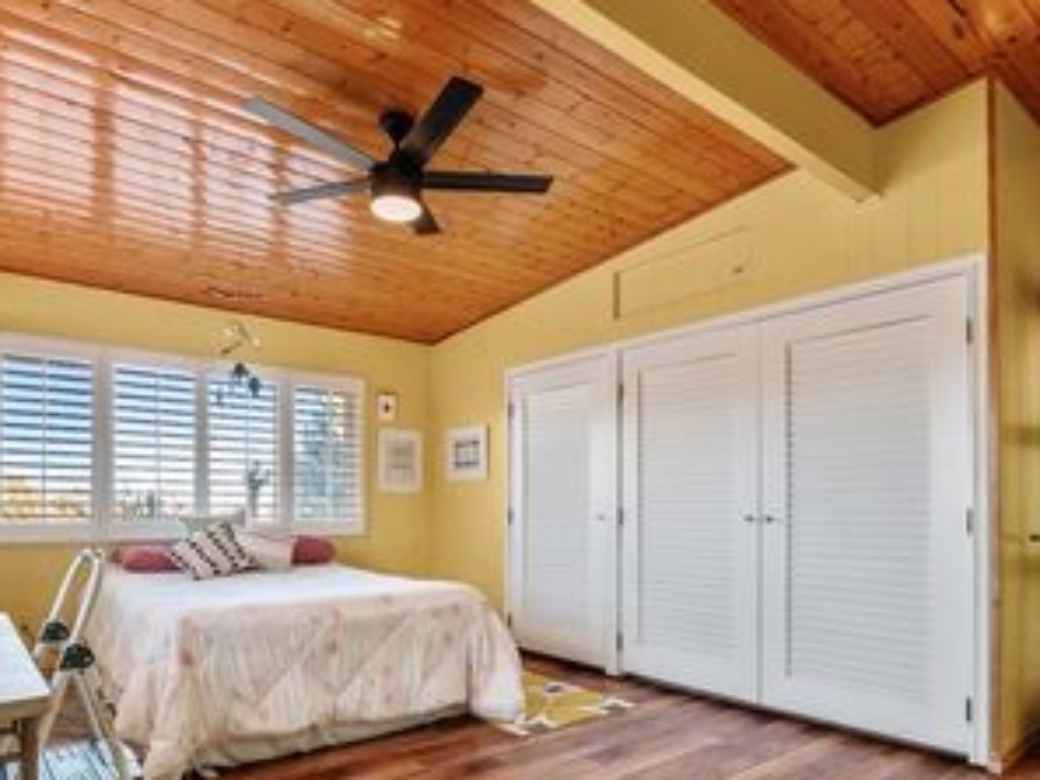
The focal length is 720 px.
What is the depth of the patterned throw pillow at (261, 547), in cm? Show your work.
Edges: (234, 537), (294, 546)
Physical span ~ 39.2 cm
Span in pixels = sqrt((294 - 234)**2 + (546 - 537)**2) = 61 px
Depth = focal length * physical span / span in pixels = 720 * 39.2 / 61 = 462.7 cm
